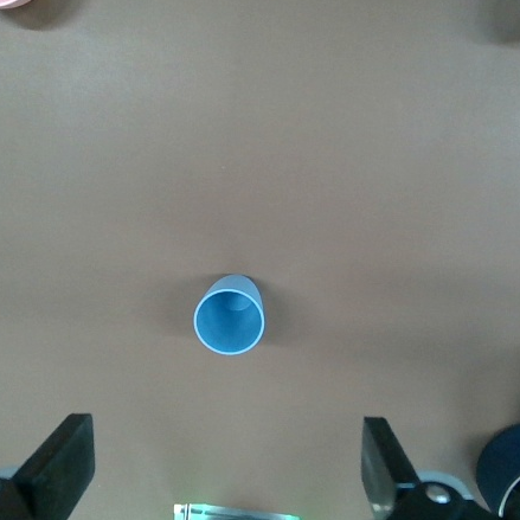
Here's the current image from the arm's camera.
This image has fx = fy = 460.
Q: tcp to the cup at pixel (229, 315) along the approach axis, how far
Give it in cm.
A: Approximately 42.4 centimetres
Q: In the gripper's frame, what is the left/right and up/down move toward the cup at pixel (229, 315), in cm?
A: 2.8 centimetres left and 6.0 centimetres down
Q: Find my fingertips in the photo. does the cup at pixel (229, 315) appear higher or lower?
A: Higher
